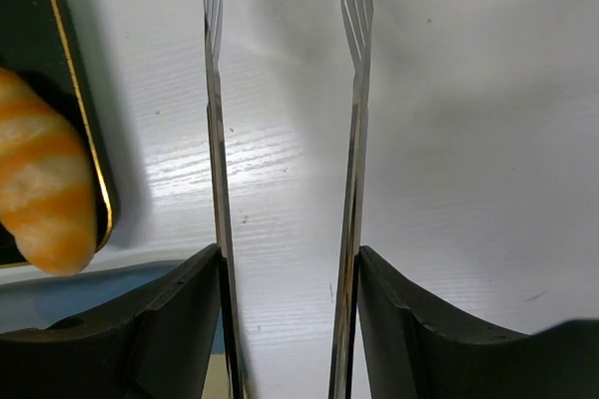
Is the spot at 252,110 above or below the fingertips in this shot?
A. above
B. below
A.
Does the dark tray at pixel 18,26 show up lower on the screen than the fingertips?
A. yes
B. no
B.
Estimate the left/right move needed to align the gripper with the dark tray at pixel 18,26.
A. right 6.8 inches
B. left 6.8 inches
B.
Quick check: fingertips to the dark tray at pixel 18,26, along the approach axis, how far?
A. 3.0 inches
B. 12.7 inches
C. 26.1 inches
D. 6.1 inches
D.
